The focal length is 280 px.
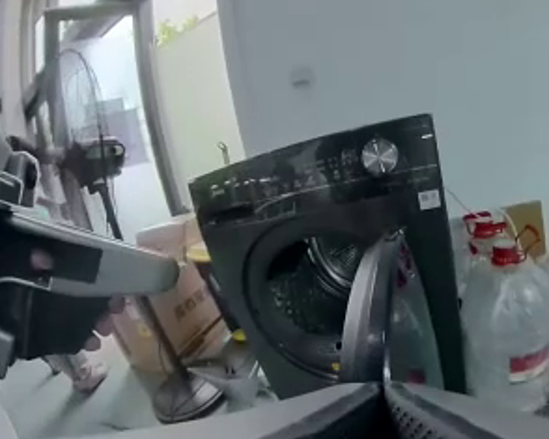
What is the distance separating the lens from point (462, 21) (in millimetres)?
914

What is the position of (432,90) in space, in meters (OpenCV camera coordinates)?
(0.652, -0.593, 1.057)

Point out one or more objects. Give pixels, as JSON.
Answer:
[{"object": "door", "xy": [370, 305]}]

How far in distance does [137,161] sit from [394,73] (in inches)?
86.48

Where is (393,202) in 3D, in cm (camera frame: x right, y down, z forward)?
(22.3, -3.5, 50.9)

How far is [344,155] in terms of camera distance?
533 millimetres

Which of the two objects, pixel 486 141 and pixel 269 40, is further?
pixel 269 40

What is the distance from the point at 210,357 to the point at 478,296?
143.2 centimetres

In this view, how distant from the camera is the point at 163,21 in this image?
2101 millimetres

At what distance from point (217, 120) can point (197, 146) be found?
270mm

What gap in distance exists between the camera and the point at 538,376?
471 millimetres

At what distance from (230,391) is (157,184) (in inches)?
71.98

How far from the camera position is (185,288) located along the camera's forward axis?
5.623 ft

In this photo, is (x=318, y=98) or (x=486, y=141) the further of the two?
(x=318, y=98)

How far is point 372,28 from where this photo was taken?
1124 millimetres

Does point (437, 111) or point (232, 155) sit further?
point (232, 155)

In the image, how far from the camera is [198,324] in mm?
1751

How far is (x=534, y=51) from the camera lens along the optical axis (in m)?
0.774
